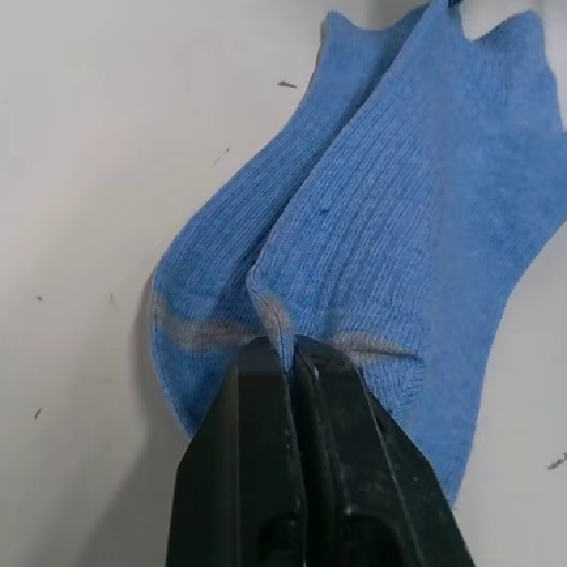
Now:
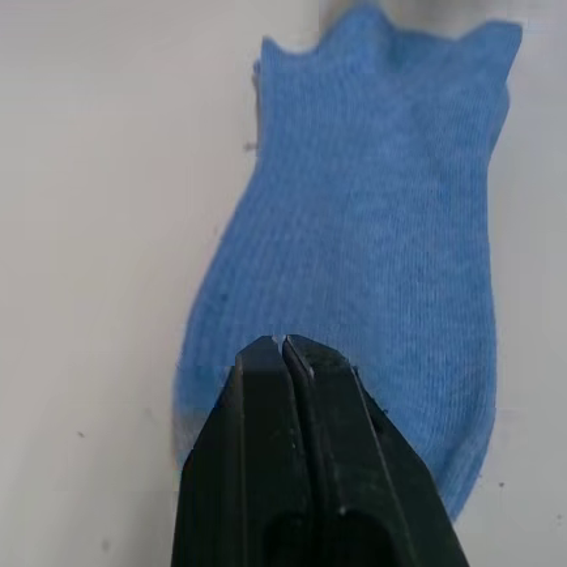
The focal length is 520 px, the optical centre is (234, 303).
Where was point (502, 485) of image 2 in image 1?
hidden
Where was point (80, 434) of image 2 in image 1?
[39, 297]
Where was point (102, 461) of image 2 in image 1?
[55, 331]
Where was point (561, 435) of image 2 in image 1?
[477, 442]
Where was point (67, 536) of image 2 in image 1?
[0, 390]
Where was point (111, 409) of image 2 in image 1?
[78, 284]
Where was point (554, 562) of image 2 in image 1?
hidden
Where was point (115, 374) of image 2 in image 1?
[91, 252]
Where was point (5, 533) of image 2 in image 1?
out of view
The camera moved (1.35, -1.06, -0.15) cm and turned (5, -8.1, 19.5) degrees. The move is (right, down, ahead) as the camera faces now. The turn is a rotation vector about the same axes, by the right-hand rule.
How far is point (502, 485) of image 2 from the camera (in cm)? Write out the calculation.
Match in image 1: hidden, so can't triangulate
Depth ≈ 11.5 cm
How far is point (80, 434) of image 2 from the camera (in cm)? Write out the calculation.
Match in image 1: (39, 297)
Lens distortion: small
With the camera's turn undone = (39, 297) rotated by (-5, 8.1, -19.5) degrees = (133, 392)
Shift in x = 133 − 80 = 53 px
Pixels from centre = 133 − 234 = -101 px
Depth = (focal length × move right − pixels from centre × move ahead) ÷ shift = (520 × 1.35 − (-101) × (-0.15)) ÷ 53 = (702 − 15.15) ÷ 53 = 686.85 ÷ 53 = 13.0 cm
